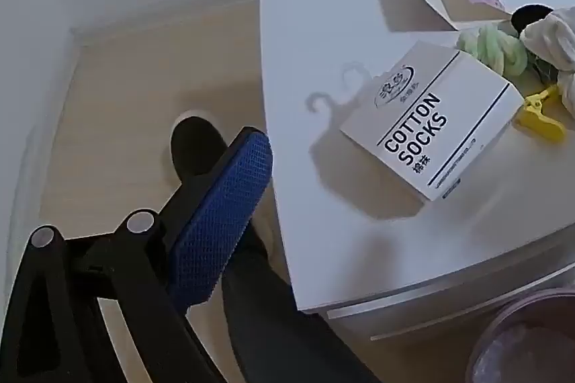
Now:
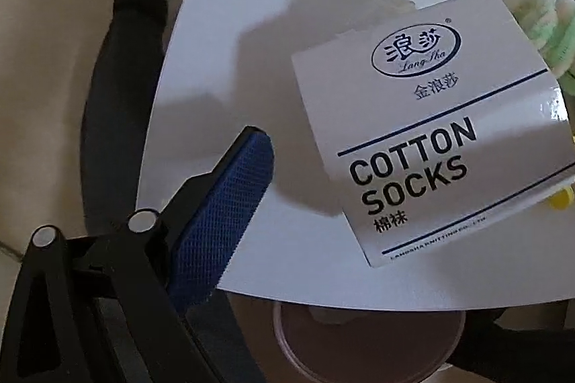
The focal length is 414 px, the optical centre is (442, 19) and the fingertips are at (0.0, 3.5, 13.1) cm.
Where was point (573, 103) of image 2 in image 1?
[533, 78]
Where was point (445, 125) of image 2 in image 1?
[421, 102]
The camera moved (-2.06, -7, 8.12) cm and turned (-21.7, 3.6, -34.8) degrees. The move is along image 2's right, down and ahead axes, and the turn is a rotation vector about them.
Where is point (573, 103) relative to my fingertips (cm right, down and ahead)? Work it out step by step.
Match in image 1: (533, 78)
Lens distortion: small
With the camera's turn undone = (533, 78) rotated by (21.7, -3.6, 34.8) degrees = (504, -37)
Disparity in y = -37 − 103 = -140 px
Pixels from centre = -37 − 19 = -56 px
Depth = (focal length × move down − pixels from centre × move ahead) ÷ disparity = (414 × (-7) − (-56) × 8.12) ÷ (-140) = (-2898 − (-454.72)) ÷ (-140) = -2443.28 ÷ (-140) = 17.5 cm
Right of the camera ≈ 5.8 cm
Down from the camera ≈ 3.7 cm
Offset = (right, down, depth) − fingertips = (5.8, 3.7, 17.5) − (0.0, 3.5, 13.1) = (5.8, 0.2, 4.4) cm
Would closing now pinch that exact spot? no
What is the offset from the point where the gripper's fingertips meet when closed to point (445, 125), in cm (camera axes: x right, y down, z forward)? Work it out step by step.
Match in image 1: (421, 102)
Lens distortion: small
With the camera's turn undone = (421, 102) rotated by (21.7, -3.6, 34.8) degrees = (399, -82)
Disparity in y = -82 − 125 = -207 px
Pixels from centre = -82 − 19 = -101 px
Depth = (focal length × move down − pixels from centre × move ahead) ÷ disparity = (414 × (-7) − (-101) × 8.12) ÷ (-207) = (-2898 − (-820.12)) ÷ (-207) = -2077.88 ÷ (-207) = 10.0 cm
Right of the camera = (x − centre x) × depth ÷ focal length = (445 − 442) × 10.0 ÷ 414 = 0.1 cm
Down from the camera = (y − centre y) × depth ÷ focal length = (125 − 19) × 10.0 ÷ 414 = 2.6 cm
Offset = (right, down, depth) − fingertips = (0.1, 2.6, 10.0) − (0.0, 3.5, 13.1) = (0.1, -0.9, -3.1) cm
Would closing now pinch that exact spot? maybe
